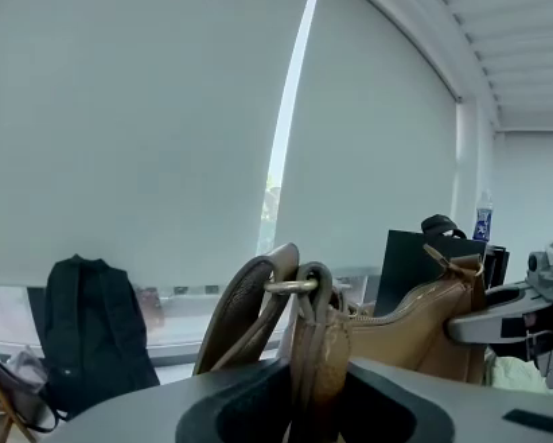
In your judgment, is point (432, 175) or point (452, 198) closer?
point (432, 175)

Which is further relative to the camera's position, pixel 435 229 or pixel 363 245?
pixel 363 245

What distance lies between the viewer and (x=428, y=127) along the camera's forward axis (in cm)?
124.4

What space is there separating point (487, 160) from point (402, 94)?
1641 mm

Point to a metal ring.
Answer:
(300, 286)

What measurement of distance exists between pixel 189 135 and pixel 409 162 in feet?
4.048

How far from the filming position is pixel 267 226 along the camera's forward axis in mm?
797

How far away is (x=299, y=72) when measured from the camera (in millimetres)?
792

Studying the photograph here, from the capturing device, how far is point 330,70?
845mm

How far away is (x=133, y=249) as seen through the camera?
60.4 cm

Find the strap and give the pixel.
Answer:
(233,319)

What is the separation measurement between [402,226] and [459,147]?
1341 millimetres

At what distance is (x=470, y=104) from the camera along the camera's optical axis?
1443 millimetres

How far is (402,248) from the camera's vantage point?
0.642 metres

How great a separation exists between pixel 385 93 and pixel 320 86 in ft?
1.605

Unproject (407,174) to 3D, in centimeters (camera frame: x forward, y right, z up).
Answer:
(113.3, 81.3, 33.0)

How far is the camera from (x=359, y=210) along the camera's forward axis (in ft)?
3.154

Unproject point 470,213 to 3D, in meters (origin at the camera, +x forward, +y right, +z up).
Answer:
(1.401, 1.787, 0.154)

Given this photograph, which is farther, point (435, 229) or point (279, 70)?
point (279, 70)
